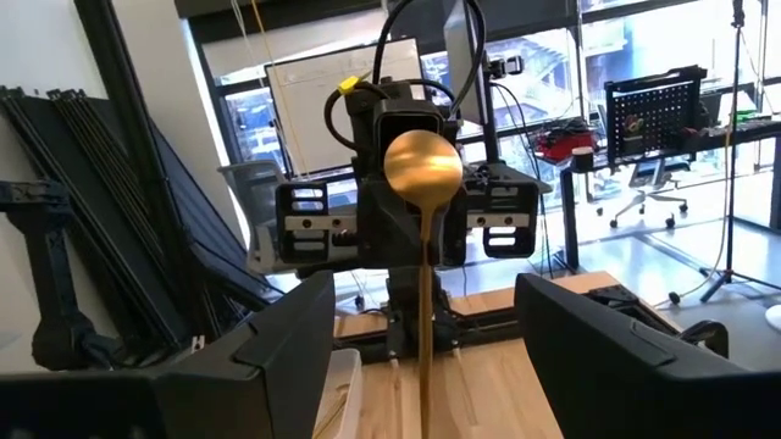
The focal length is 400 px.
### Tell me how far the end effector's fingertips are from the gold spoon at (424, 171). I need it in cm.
approximately 10.3cm

